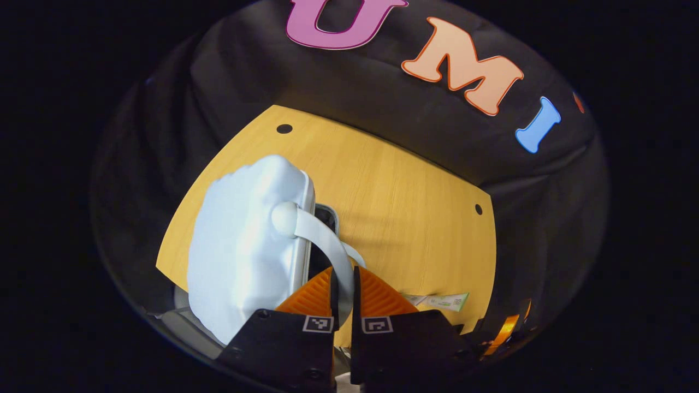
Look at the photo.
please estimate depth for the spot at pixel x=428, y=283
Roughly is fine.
42 centimetres
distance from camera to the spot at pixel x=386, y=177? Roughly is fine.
55 centimetres
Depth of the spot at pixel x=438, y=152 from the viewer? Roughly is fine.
58 centimetres
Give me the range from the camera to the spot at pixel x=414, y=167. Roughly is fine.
61 centimetres
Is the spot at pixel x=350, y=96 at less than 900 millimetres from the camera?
yes
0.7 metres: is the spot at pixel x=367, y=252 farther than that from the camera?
no
